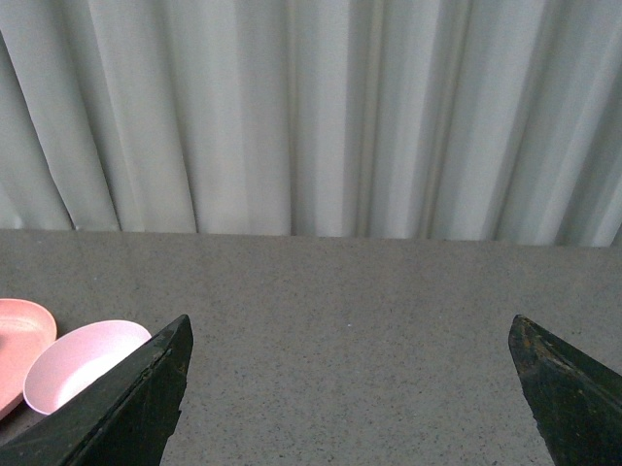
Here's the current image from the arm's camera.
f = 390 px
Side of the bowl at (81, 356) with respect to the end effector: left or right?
The bowl at (81, 356)? left.
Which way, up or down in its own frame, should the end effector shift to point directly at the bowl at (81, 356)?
Move the gripper down.
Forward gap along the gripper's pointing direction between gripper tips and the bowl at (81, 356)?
About 232 millimeters, forward only.
